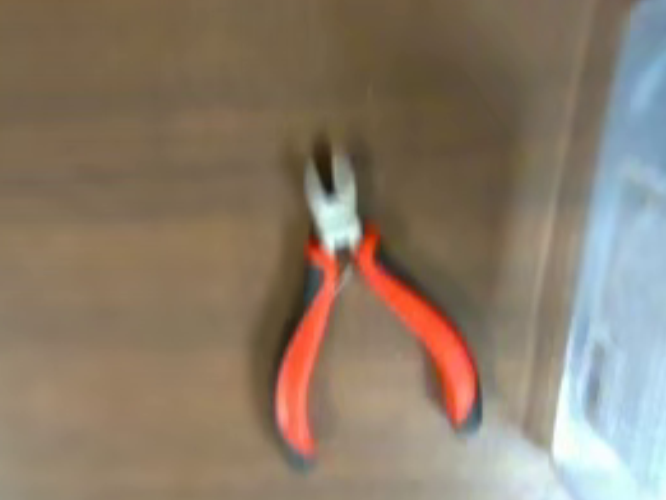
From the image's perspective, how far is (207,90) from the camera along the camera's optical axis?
0.260 metres

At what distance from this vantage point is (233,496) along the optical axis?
0.302 metres

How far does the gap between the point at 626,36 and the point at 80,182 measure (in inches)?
6.81

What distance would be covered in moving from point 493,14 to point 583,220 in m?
0.074

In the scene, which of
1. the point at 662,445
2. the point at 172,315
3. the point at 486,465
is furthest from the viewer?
the point at 486,465

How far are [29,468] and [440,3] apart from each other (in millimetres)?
209

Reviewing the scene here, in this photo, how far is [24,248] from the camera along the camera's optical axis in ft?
0.862

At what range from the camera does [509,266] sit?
29.3 cm

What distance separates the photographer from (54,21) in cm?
24.6

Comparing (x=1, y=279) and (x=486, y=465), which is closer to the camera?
(x=1, y=279)

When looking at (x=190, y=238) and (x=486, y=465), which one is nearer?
(x=190, y=238)

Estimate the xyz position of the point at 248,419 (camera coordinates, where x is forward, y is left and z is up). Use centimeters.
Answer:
(29.4, 3.0, -6.0)

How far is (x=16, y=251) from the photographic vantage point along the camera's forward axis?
0.862ft

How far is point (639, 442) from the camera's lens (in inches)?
9.61

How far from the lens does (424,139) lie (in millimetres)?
276

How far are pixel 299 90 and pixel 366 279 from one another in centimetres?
6.6

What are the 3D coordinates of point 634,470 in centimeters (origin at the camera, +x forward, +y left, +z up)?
(24.3, -7.9, -6.0)

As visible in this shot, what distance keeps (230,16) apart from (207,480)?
0.162 meters

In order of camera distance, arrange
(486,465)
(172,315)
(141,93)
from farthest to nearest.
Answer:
(486,465) → (172,315) → (141,93)

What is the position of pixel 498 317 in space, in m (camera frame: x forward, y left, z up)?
(0.298, -0.054, -0.023)

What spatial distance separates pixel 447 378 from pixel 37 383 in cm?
14.1

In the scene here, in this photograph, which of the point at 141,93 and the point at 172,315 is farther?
the point at 172,315

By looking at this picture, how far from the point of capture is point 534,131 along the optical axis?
28.2 cm
